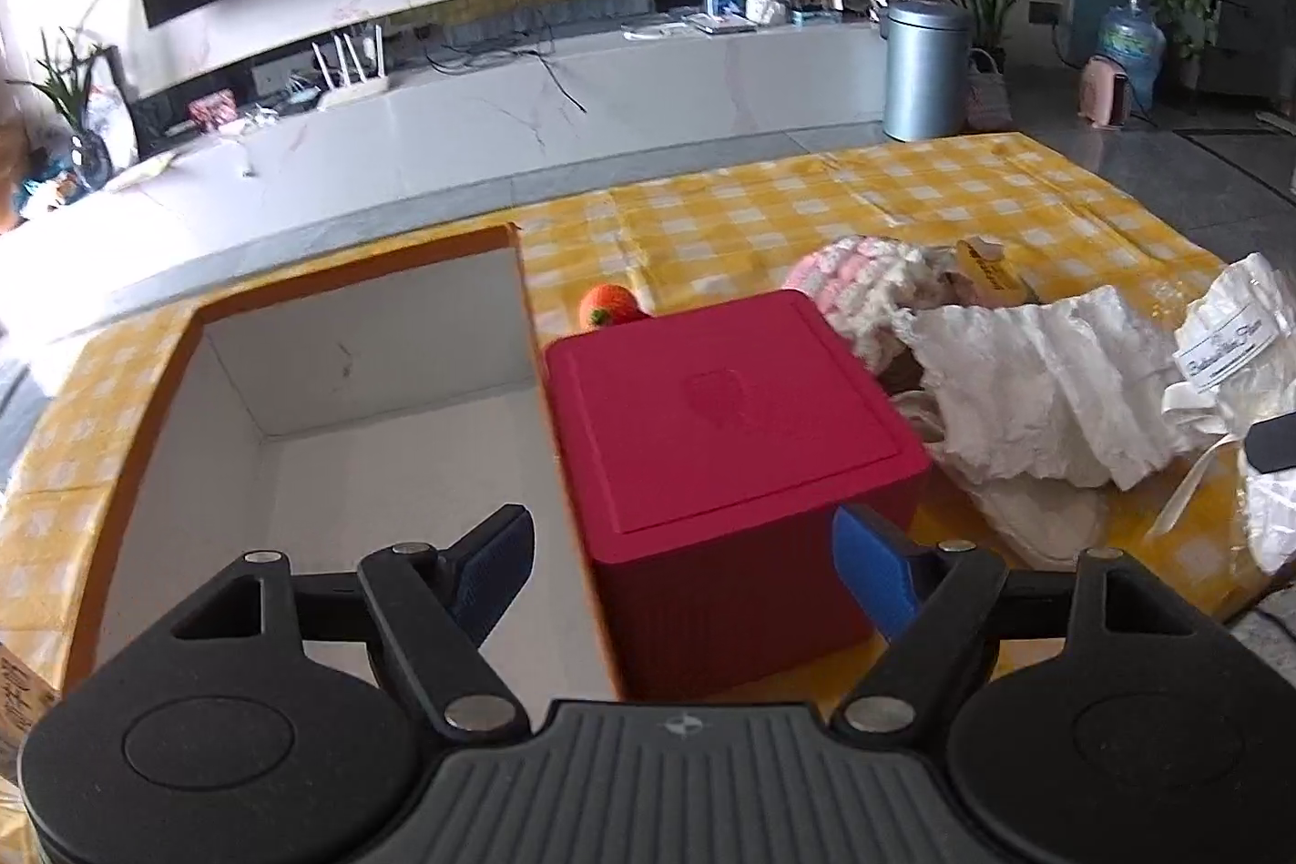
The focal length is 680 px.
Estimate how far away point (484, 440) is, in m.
0.390
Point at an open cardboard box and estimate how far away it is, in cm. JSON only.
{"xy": [334, 402], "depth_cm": 39.4}
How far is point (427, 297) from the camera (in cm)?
37.3
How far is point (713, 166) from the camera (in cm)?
167.7
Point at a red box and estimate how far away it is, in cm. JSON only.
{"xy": [726, 421], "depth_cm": 23.6}
